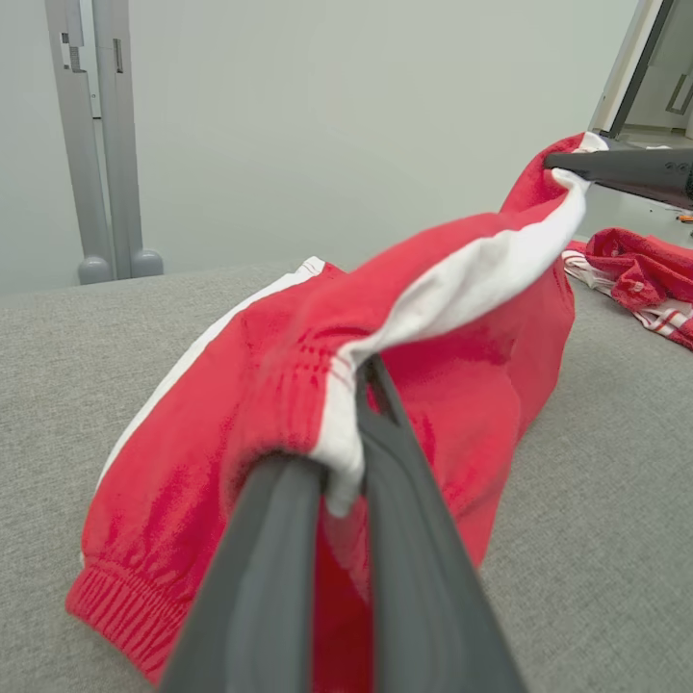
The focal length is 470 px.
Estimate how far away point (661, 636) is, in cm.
18.9
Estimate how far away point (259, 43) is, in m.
0.592
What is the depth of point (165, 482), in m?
0.162
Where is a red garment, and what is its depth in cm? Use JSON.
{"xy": [657, 277], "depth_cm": 41.2}
